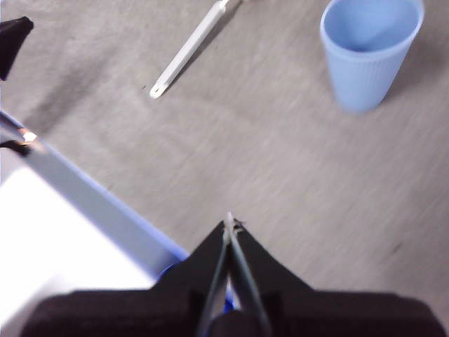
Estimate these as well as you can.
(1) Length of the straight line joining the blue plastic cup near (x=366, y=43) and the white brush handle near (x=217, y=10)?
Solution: 24.3 cm.
